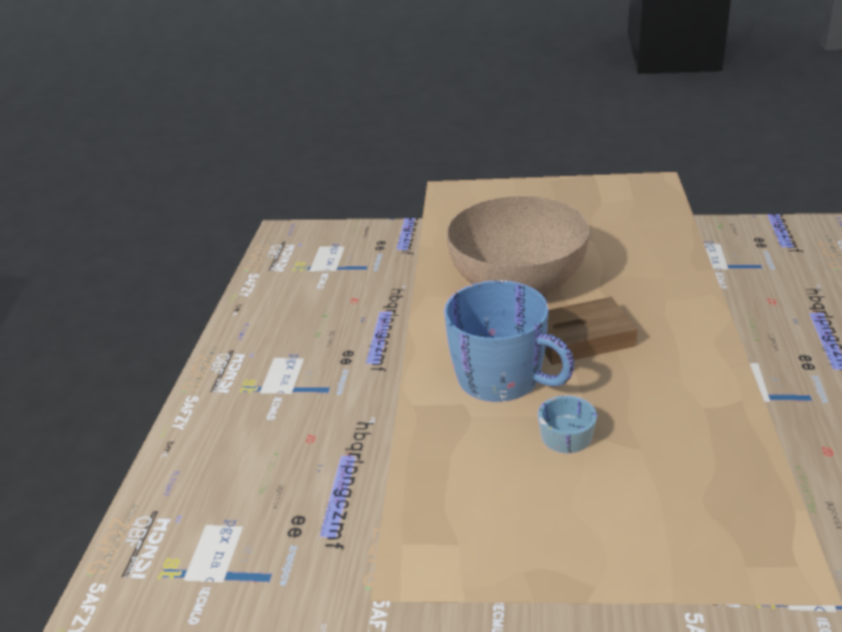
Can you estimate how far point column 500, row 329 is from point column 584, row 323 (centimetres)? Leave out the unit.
8.6
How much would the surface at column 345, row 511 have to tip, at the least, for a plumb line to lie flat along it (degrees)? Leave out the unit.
90
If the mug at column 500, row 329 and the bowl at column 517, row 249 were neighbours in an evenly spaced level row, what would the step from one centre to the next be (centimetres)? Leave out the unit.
16.7
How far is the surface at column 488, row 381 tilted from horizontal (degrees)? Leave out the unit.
82
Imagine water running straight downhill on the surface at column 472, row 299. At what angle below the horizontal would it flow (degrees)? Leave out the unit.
88
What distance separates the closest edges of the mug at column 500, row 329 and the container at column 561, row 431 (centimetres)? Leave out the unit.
1.5
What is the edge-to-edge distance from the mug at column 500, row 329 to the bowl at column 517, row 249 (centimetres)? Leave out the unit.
4.5
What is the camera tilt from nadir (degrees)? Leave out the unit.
55
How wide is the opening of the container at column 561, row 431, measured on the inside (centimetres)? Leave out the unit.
4.3
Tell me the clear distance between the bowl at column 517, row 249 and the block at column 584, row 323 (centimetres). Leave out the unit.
2.5
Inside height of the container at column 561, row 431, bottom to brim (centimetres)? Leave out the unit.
1.9
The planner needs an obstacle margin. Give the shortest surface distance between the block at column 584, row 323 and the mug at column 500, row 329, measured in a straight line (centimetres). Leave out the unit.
1.1
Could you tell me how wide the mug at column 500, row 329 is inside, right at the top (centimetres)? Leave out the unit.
9.0
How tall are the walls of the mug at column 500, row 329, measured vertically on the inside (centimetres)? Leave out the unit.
7.4
